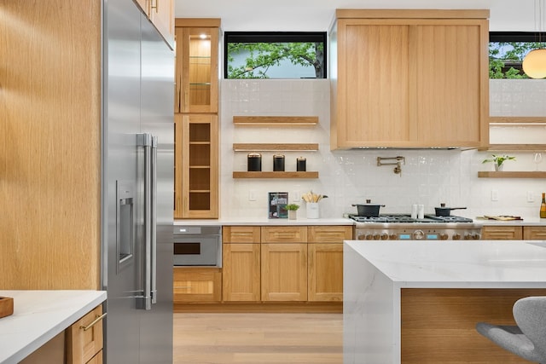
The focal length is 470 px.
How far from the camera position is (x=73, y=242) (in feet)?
5.49

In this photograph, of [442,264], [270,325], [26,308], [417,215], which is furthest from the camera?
[417,215]

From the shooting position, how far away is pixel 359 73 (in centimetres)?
452

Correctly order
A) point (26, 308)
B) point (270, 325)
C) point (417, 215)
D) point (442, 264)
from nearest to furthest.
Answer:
1. point (26, 308)
2. point (442, 264)
3. point (270, 325)
4. point (417, 215)

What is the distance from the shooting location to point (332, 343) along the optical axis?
3.59 meters

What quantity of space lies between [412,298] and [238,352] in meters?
1.81

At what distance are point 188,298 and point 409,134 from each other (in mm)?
2635

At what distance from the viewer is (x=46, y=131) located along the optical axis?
1679mm

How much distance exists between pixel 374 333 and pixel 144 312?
105 cm

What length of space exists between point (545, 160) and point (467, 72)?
1.41 m

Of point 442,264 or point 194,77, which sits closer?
point 442,264

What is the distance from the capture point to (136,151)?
2.04 m

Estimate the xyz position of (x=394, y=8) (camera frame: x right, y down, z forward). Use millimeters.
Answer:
(1154, -1652, 4453)

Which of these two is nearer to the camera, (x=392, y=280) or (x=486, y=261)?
(x=392, y=280)

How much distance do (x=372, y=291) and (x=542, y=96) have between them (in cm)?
403

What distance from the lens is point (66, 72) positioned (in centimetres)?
168

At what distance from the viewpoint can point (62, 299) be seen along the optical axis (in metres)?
1.57

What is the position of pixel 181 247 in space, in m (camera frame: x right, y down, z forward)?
(-0.86, 0.62, 4.42)

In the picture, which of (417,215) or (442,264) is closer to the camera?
(442,264)

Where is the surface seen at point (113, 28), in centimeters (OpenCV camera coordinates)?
(-60, -58, 177)

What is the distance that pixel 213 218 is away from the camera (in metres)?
4.67

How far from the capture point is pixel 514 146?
4867mm

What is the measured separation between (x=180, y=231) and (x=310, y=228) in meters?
1.23
